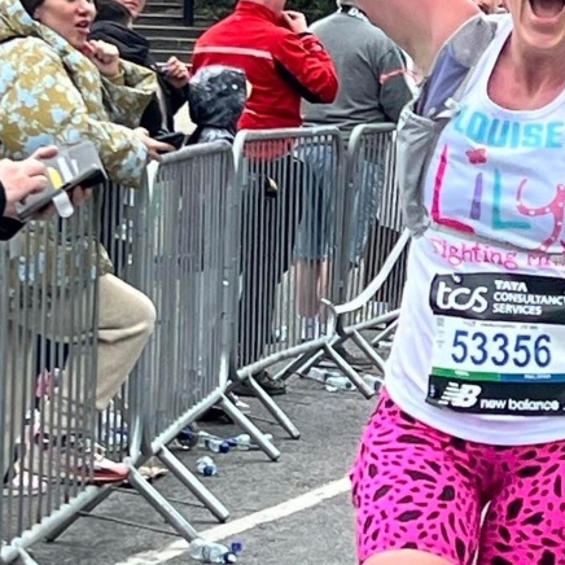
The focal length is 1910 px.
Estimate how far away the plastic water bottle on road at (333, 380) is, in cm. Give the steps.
Edge pixels: (313, 366), (350, 391)
Physical size ≈ 22.1 cm
Apparent size = √((350 - 313)² + (391 - 366)²) = 45 px
Distance from the camera = focal length × physical size / apparent size = 1910 × 22.1 / 45 = 938.0 cm
